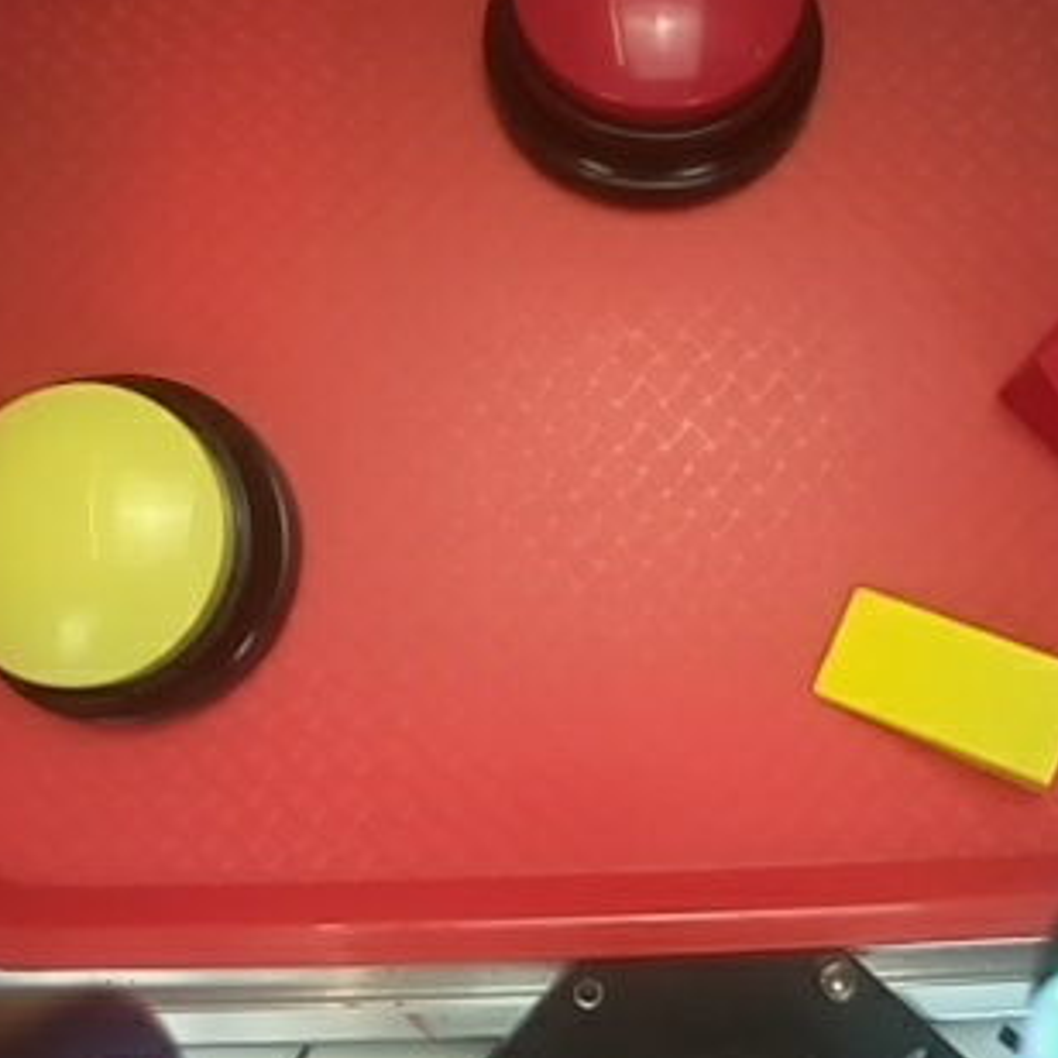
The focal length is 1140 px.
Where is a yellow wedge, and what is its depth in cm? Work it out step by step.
Location: (953, 685)
Edges: (930, 742), (975, 630)
Size in the image = √((975 - 930)² + (742 - 630)²) = 121 px
Actual size ≈ 2.9 cm
Distance from the camera = focal length × actual size / size in the image = 1140 × 2.9 / 121 = 27.3 cm
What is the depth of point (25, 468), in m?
0.256
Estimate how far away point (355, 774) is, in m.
0.290
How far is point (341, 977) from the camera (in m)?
0.296
